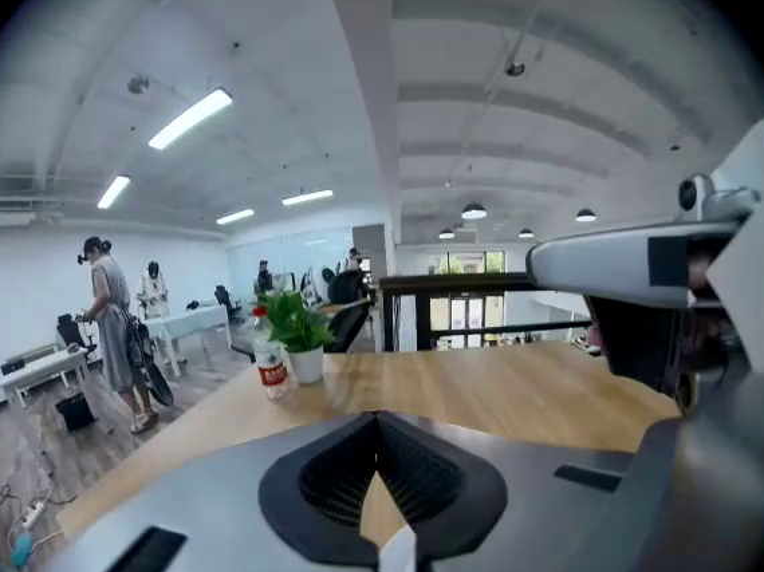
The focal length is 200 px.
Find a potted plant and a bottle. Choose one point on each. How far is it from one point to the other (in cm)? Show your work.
Potted plant: pixel (302, 330), depth ≈ 48.7 cm
Bottle: pixel (266, 351), depth ≈ 43.2 cm
Offset across the image ≈ 8.5 cm
Depth offset = 48.7 - 43.2 = 5.5 cm
Total distance = √(offset across the image² + depth offset²) = √(8.5² + 5.5²) = 10.1 cm
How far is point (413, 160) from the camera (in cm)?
368.9
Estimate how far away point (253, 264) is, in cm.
526.4
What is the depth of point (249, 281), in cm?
531.0
